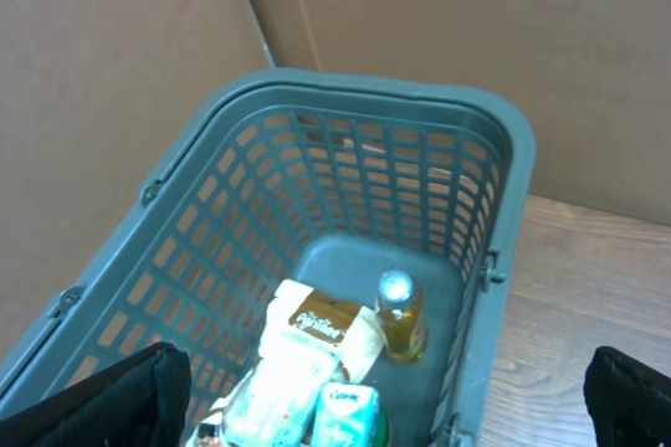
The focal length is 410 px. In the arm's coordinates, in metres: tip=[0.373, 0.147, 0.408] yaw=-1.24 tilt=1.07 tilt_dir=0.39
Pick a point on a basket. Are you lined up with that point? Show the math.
Basket: pixel (334, 178)
Where the gripper would land if lowered straight down: below the picture
Offset right in the picture ≈ -0.081 m
Offset up in the picture ≈ 0.290 m
Picture right, in the arm's axes = (cos(yaw), sin(yaw)) = (cos(-1.24), sin(-1.24)) = (0.325, -0.946)
Picture up, in the arm's axes = (-sin(yaw), cos(yaw)) = (0.946, 0.325)
Move = offset right * picture right + offset up * picture up = -0.081 * (0.325, -0.946) + 0.290 * (0.946, 0.325) = (0.248, 0.171) m
Goal = tip + move = (0.373, 0.147) + (0.248, 0.171) = (0.621, 0.318) m
Length of the move = sqrt(0.248^2 + 0.171^2) = 0.301 m
Lined up (within 0.02 m)? 0.301 >= 0.02, so no
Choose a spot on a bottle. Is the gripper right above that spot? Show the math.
Bottle: pixel (400, 317)
Where the gripper would land if lowered straight down: below the picture
Offset right in the picture ≈ -0.008 m
Offset up in the picture ≈ 0.113 m
Picture right, in the arm's axes = (cos(yaw), sin(yaw)) = (cos(-1.24), sin(-1.24)) = (0.325, -0.946)
Picture up, in the arm's axes = (-sin(yaw), cos(yaw)) = (0.946, 0.325)
Move = offset right * picture right + offset up * picture up = -0.008 * (0.325, -0.946) + 0.113 * (0.946, 0.325) = (0.104, 0.044) m
Goal = tip + move = (0.373, 0.147) + (0.104, 0.044) = (0.477, 0.191) m
Length of the move = sqrt(0.104^2 + 0.044^2) = 0.113 m
Lined up (within 0.02 m)? 0.113 >= 0.02, so no
